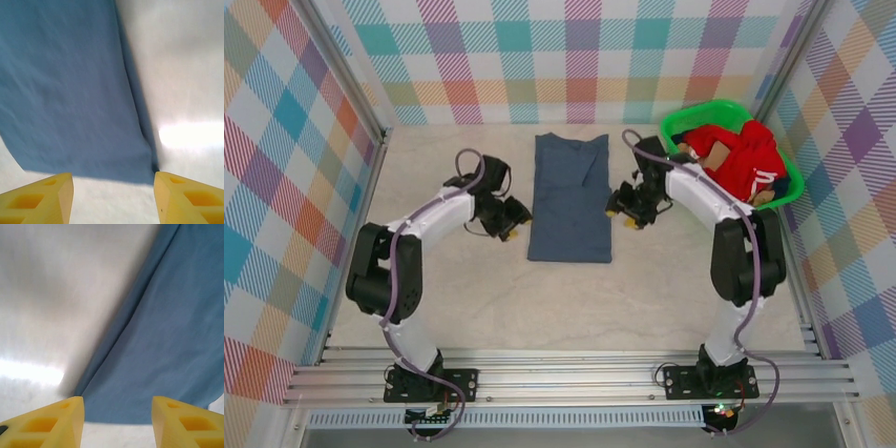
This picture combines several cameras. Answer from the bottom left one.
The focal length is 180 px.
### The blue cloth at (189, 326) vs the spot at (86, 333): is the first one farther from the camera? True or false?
true

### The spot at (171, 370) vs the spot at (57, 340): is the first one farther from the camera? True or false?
true

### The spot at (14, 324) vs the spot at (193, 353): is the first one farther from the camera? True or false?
false

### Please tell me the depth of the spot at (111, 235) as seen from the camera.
About 122 millimeters from the camera.

